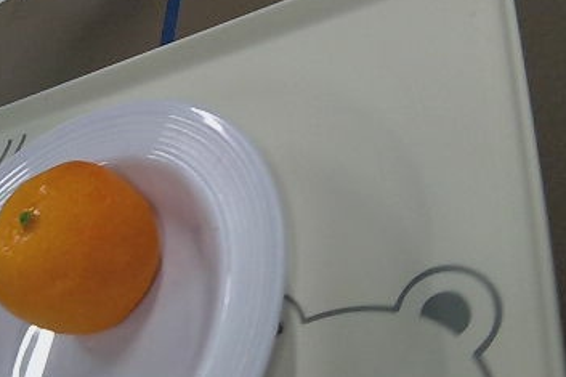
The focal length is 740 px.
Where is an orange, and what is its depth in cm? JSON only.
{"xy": [74, 252], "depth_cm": 29.6}
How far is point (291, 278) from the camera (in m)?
0.293
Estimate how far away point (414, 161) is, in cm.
29.2
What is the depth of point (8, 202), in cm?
31.7
